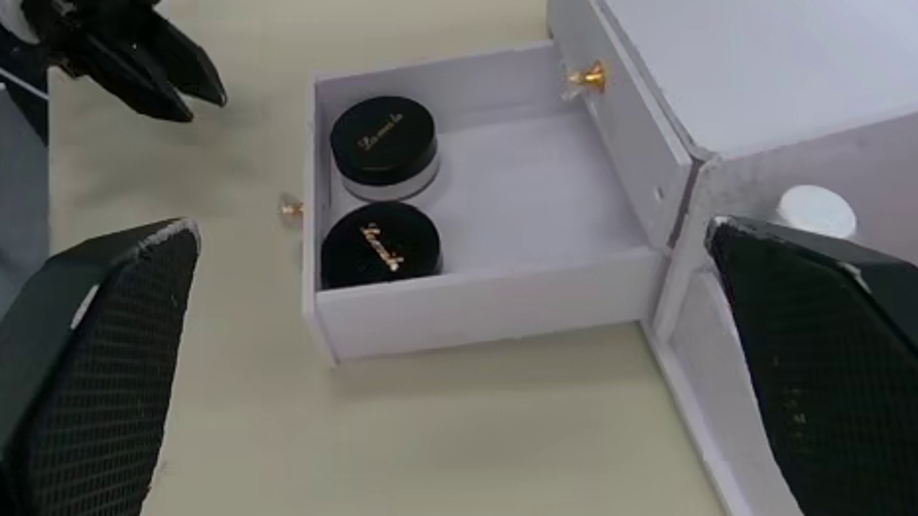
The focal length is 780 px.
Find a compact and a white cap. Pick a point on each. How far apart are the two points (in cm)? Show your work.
Compact: at (385, 156), depth ≈ 37.2 cm
White cap: at (810, 207), depth ≈ 23.7 cm
Gap across the image ≈ 13.3 cm
Depth gap = 37.2 - 23.7 = 13.5 cm
Total distance = √(gap across the image² + depth gap²) = √(13.3² + 13.5²) = 19.0 cm
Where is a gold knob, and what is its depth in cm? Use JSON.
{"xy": [588, 79], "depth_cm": 31.6}
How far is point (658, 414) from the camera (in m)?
0.31
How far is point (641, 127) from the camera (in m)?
0.28
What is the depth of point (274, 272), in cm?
37.1
